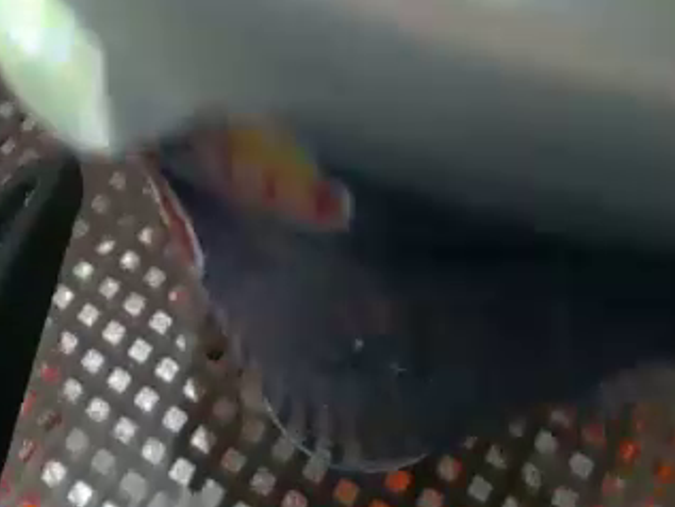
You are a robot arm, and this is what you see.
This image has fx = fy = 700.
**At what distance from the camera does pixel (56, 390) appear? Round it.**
Estimated at 21 centimetres.

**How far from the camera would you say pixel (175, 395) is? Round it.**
21 centimetres.

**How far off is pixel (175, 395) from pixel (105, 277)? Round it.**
I'd say 4 centimetres.

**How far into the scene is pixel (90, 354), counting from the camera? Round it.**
Close to 21 centimetres.

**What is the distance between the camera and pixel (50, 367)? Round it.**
21 centimetres or so.

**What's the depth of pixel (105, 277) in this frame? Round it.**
Approximately 22 centimetres.

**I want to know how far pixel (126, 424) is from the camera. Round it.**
Roughly 21 centimetres.

